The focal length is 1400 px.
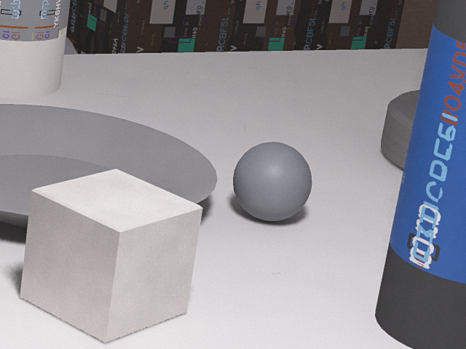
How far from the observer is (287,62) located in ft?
3.765

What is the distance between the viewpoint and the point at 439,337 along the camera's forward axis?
662 mm

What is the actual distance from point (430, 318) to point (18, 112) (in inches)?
12.43

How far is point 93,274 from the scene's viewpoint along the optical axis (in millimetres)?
623

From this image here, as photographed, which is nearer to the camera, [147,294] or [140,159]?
[147,294]

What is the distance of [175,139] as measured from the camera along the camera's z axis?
845 millimetres

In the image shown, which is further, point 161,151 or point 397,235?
point 161,151

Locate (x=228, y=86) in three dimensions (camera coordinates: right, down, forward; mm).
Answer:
(-3, -66, 1052)

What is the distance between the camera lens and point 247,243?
30.07 inches

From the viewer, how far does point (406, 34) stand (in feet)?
17.122

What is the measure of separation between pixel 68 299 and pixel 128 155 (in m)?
0.216

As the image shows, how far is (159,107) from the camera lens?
38.40 inches

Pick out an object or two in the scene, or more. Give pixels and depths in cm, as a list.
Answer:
- block [109,253]: 61.4 cm

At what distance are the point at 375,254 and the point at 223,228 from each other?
0.280ft

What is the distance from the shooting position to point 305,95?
1061 mm

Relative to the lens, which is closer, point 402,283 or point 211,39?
point 402,283

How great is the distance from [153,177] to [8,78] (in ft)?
0.575

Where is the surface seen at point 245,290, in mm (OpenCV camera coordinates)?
(6, 58, 705)
